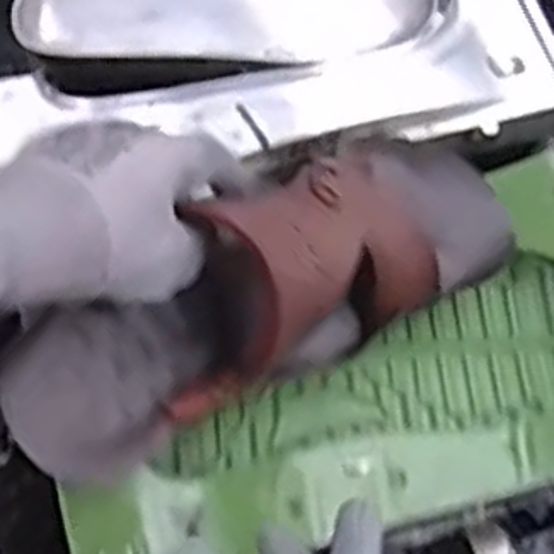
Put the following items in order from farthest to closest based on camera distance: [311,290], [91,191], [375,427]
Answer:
1. [375,427]
2. [311,290]
3. [91,191]

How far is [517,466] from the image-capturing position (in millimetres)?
573

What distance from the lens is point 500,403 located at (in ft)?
2.005

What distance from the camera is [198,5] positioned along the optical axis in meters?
0.630

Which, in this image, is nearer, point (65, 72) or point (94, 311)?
point (94, 311)

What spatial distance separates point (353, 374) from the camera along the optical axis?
616 mm

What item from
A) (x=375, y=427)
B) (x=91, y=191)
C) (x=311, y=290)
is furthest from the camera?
(x=375, y=427)

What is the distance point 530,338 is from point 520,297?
0.079 feet

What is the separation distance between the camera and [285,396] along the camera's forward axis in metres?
0.606

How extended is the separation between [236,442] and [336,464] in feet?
0.203

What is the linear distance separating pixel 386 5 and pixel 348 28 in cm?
2.9

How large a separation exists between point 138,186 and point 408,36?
0.782 ft

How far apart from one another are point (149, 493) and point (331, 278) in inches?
5.52

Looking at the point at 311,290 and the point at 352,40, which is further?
the point at 352,40

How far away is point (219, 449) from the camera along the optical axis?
588 mm

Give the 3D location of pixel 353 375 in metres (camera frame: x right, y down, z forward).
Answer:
(0.042, 0.055, 0.615)

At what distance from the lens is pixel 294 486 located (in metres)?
0.550

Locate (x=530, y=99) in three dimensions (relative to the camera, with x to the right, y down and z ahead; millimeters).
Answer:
(152, -107, 655)

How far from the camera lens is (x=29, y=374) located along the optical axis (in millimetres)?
513

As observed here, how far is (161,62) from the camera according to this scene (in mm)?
623

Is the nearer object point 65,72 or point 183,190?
point 183,190

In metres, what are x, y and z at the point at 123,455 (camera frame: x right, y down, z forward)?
(-0.076, 0.088, 0.534)

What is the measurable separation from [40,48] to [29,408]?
0.742 ft
